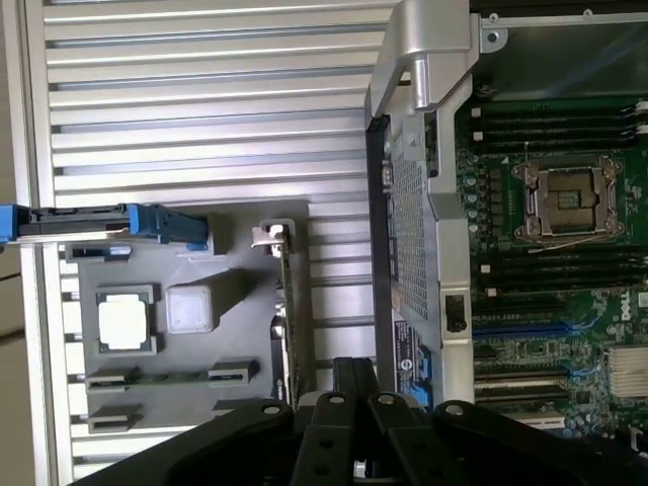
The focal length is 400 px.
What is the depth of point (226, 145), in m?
0.376
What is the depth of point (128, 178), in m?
0.377
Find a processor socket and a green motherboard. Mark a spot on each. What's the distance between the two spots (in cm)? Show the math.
Processor socket: pixel (570, 201), depth: about 35.4 cm
Green motherboard: pixel (552, 172), depth: about 35.4 cm
Difference in the image plane: about 3.1 cm
Depth difference = 35.4 - 35.4 = 0.0 cm
Total distance = sqrt(difference in the image plane^2 + depth difference^2) = sqrt(3.1^2 + 0.0^2) = 3.1 cm
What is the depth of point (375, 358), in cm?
38.1
